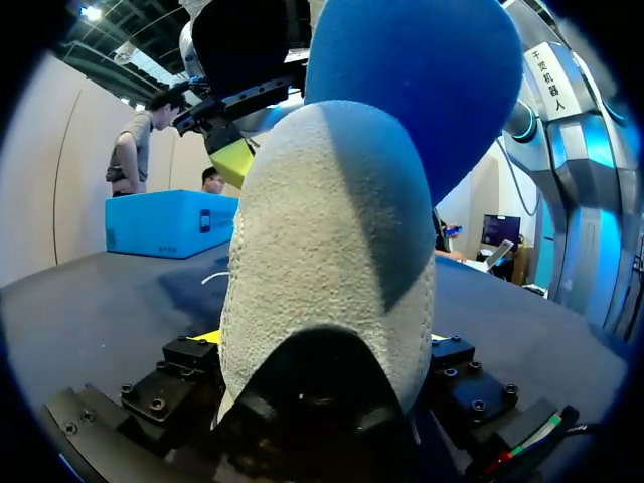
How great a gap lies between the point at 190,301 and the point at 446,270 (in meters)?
0.442

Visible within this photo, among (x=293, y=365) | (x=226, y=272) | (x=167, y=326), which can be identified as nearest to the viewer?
(x=293, y=365)

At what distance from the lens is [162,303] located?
0.591ft

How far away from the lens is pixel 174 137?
1856 millimetres

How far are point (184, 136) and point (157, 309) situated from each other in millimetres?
2731

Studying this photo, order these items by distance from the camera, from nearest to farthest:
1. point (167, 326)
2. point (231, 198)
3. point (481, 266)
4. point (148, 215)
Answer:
1. point (167, 326)
2. point (148, 215)
3. point (231, 198)
4. point (481, 266)

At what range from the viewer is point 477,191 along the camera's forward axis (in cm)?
204.4

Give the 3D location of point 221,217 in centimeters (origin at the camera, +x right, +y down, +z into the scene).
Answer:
(-28.2, -8.1, 56.3)

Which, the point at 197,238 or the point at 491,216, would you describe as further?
the point at 491,216

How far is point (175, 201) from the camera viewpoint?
0.346 meters

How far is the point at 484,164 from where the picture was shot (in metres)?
2.007

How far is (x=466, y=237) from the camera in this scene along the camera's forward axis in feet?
6.961

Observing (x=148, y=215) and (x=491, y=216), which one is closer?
(x=148, y=215)

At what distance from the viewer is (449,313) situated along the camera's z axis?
0.196 m

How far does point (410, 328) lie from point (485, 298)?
10.95 inches

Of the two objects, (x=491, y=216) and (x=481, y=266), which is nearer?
(x=481, y=266)

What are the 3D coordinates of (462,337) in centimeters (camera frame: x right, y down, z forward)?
(12.7, 8.1, 14.6)

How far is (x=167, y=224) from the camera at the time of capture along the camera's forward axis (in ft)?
1.159

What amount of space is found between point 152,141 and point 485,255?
3844mm

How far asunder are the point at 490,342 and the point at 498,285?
0.223 meters

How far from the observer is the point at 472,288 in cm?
27.0

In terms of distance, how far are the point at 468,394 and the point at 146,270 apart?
41.4cm

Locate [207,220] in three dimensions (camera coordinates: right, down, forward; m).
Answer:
(-0.277, -0.062, 0.471)
